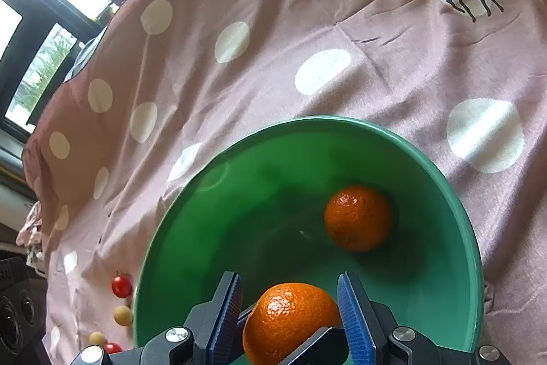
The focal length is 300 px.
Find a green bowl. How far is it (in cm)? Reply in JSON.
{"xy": [248, 215], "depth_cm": 23.2}
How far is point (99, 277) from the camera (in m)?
0.357
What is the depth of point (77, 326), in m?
0.325
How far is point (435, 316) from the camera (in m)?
0.138
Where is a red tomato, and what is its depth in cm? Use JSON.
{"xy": [120, 284], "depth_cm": 31.8}
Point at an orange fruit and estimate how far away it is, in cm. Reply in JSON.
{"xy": [357, 215], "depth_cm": 16.8}
